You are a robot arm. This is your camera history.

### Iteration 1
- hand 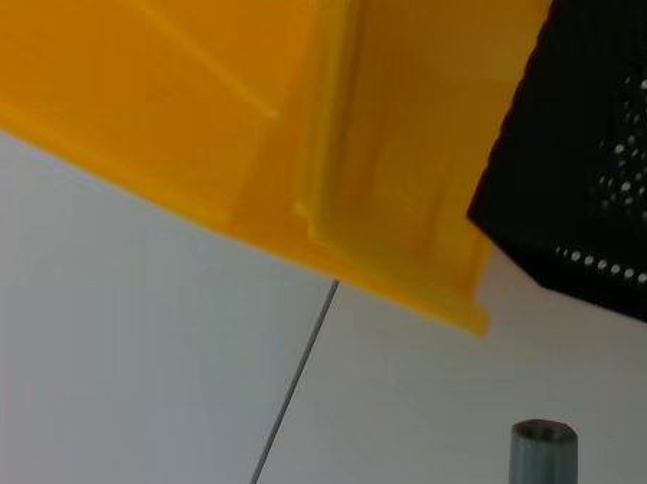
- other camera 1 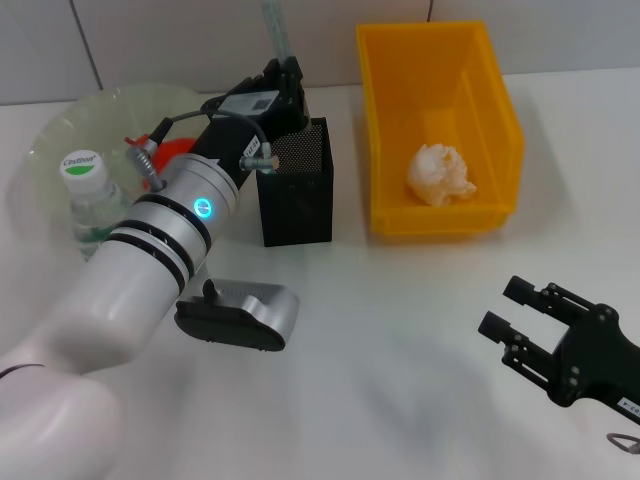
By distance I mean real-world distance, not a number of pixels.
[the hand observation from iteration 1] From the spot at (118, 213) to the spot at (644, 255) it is 40.8 centimeters.

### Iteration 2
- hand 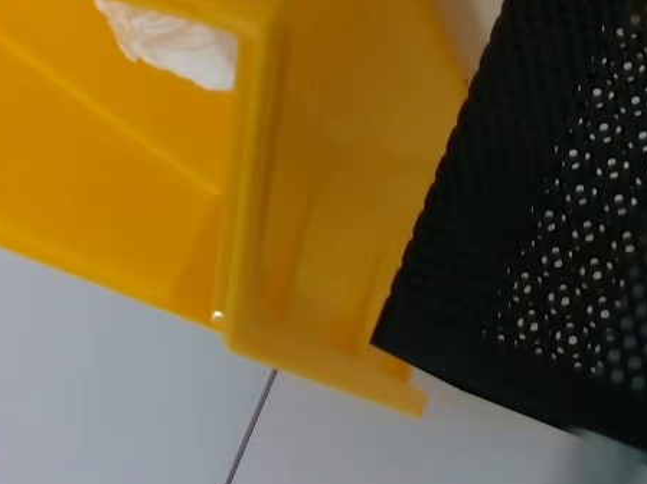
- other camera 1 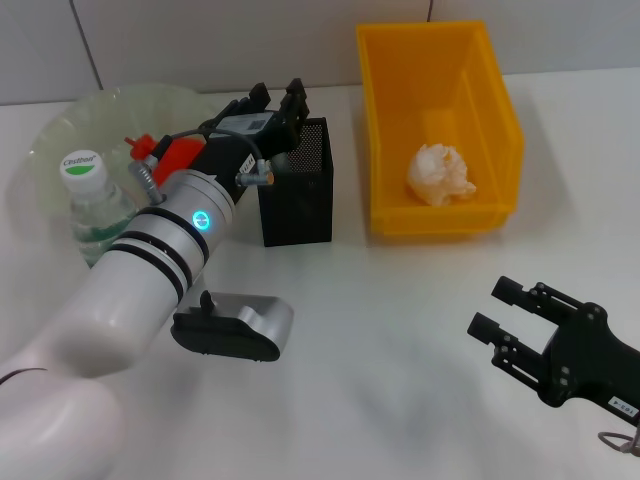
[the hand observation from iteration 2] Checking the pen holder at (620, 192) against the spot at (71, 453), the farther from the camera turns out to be the spot at (71, 453).
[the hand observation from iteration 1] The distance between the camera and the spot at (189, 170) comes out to 36.9 centimeters.
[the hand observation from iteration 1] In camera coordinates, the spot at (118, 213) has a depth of 51.3 centimeters.
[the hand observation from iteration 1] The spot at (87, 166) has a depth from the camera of 32.4 centimeters.
